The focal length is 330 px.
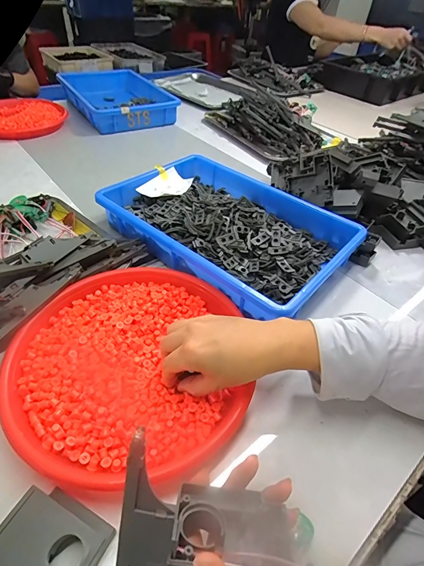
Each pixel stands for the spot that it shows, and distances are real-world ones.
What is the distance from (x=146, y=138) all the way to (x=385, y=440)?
0.833m

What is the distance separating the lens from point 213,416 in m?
0.325

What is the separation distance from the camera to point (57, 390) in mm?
326

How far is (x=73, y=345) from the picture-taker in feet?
1.180

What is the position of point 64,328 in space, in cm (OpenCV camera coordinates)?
(-17.0, 5.3, 37.8)

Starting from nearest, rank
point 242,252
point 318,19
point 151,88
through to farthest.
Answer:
point 242,252
point 151,88
point 318,19

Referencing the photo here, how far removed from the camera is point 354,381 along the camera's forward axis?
29.7 cm

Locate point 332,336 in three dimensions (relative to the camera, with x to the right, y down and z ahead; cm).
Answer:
(11.1, 4.9, 30.0)

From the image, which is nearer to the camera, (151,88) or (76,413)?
(76,413)

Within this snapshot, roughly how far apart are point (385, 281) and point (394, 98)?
110.4 centimetres

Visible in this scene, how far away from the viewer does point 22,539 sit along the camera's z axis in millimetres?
237

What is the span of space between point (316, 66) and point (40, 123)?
1171mm

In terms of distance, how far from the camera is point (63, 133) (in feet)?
2.727

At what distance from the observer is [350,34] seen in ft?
4.393

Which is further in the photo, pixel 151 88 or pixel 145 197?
pixel 151 88

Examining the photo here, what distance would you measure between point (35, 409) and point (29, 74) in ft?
4.177

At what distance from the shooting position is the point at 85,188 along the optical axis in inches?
26.02

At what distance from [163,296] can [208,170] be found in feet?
1.079

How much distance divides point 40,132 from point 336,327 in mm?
856

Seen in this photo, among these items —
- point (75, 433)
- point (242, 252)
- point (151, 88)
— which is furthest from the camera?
point (151, 88)

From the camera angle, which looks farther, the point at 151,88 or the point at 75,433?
the point at 151,88

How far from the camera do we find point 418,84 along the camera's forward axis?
1369 mm

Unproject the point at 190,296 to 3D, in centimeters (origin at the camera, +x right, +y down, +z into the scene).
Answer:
(-2.8, 1.8, 43.5)
